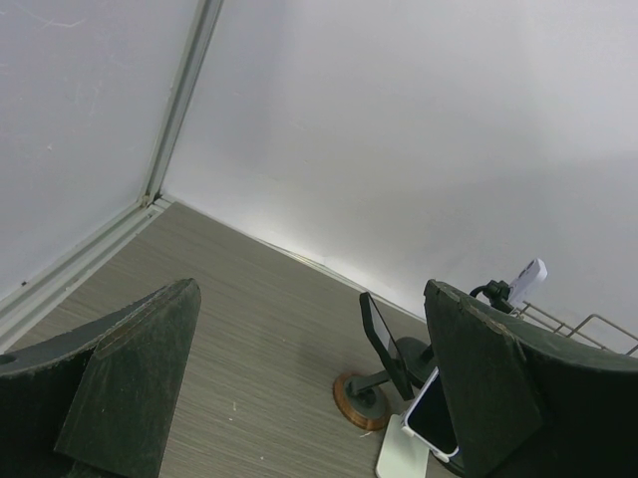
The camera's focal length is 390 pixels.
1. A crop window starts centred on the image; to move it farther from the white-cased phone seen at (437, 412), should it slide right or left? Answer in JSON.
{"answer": "left"}
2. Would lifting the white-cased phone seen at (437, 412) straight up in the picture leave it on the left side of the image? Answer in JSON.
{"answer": "no"}
